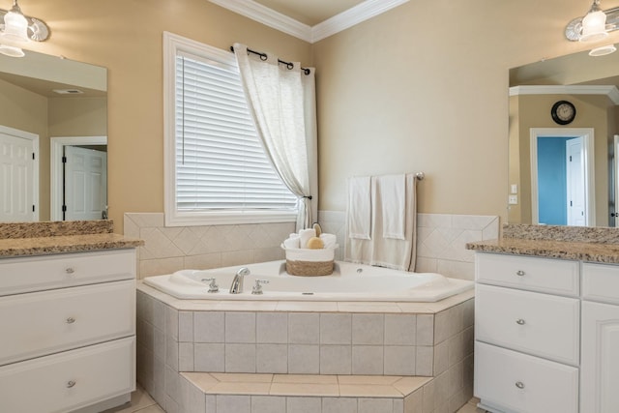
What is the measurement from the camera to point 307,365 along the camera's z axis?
5.90 feet

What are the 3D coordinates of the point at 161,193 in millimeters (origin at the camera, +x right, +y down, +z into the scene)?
(-1051, -89, 2619)

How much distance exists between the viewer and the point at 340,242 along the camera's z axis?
333 centimetres

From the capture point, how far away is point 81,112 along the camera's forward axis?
226cm

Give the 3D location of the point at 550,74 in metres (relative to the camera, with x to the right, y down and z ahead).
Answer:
(1.41, -0.77, 2.17)

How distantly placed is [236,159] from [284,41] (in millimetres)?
1200

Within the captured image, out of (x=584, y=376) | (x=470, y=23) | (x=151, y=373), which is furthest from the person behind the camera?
(x=470, y=23)

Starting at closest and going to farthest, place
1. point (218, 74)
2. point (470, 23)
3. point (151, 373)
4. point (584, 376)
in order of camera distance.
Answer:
point (584, 376)
point (151, 373)
point (470, 23)
point (218, 74)

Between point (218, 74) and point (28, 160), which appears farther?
point (218, 74)

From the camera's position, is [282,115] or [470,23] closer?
[470,23]

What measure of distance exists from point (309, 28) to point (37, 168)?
2.53 meters

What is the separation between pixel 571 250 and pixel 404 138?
146cm

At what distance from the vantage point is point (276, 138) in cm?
321

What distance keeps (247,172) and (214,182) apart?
1.11ft

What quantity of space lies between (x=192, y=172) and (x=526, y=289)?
2309mm

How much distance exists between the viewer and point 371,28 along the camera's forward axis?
10.1 ft

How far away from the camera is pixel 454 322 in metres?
1.92

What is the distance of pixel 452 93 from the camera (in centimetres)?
257

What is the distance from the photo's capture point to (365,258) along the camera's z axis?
3037 mm

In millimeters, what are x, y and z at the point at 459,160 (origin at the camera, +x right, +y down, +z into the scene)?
(1031, -318, 2537)

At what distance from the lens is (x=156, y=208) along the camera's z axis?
2.59 metres

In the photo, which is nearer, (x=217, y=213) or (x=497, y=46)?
(x=497, y=46)

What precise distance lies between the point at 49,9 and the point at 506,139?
9.35 ft
